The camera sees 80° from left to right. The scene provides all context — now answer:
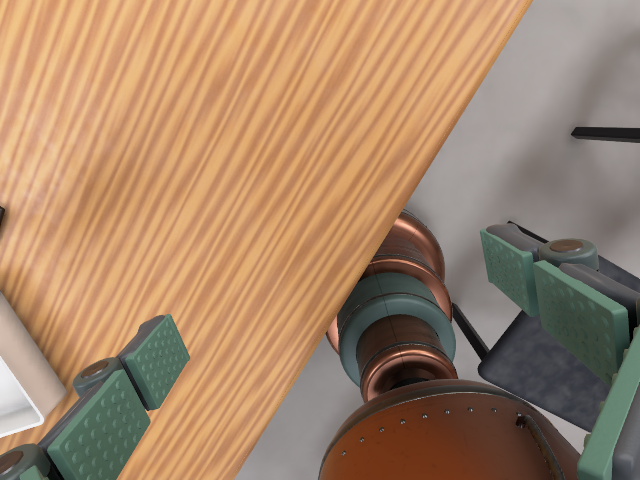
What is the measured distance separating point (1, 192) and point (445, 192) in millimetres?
1313

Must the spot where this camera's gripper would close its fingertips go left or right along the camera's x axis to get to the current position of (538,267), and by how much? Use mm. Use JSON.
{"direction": "right", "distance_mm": 64}

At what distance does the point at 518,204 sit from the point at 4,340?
158.8 cm

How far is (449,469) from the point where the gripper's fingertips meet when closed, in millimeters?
358

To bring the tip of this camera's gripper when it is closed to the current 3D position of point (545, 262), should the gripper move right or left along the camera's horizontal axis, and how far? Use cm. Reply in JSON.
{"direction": "right", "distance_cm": 6.7}

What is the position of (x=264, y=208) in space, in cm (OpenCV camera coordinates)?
(-9.9, -5.6, 68.2)

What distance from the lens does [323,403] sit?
5.770 feet

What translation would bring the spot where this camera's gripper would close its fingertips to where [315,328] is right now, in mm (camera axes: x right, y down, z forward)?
(-12, 149, 584)

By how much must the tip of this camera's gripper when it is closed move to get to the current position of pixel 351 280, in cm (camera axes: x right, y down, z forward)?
(5.7, 5.2, 55.5)

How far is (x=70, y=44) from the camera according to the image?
0.607 m

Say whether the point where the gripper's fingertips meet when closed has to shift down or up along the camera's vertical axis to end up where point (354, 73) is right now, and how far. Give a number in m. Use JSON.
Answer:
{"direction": "up", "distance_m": 0.294}

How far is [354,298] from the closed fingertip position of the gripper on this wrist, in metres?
0.855

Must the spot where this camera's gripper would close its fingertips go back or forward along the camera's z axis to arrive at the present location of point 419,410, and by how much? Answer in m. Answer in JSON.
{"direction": "forward", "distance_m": 0.345}

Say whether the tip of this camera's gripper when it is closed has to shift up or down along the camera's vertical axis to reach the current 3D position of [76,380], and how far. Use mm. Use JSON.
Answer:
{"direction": "down", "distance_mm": 24}

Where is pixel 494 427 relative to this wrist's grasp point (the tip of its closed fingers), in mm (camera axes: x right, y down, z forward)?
(208, 202, 293)

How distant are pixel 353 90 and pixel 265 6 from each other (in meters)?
0.184

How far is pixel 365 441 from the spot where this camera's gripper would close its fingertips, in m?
0.418

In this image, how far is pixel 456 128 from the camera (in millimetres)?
1394

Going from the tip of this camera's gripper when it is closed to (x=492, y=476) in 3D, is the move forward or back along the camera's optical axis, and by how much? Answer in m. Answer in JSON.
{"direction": "forward", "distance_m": 0.226}

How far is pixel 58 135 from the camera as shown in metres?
0.649
